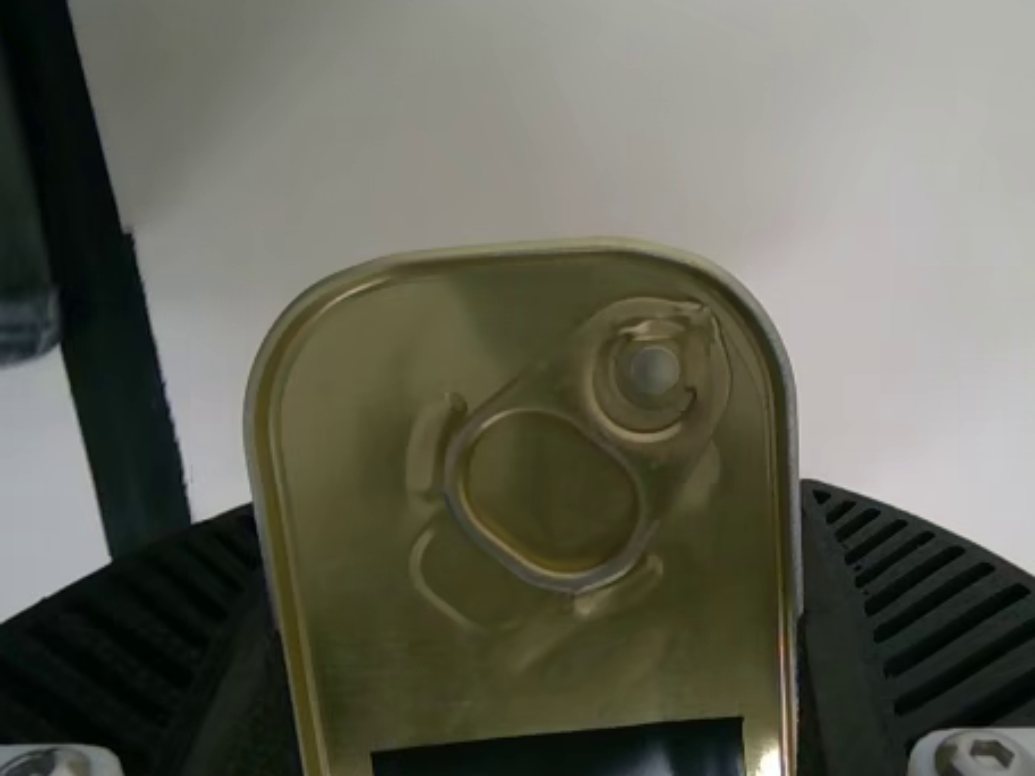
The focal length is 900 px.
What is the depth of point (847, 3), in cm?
19.7
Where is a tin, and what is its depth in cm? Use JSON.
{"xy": [559, 675], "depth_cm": 9.2}
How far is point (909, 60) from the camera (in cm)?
19.9
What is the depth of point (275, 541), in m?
0.088
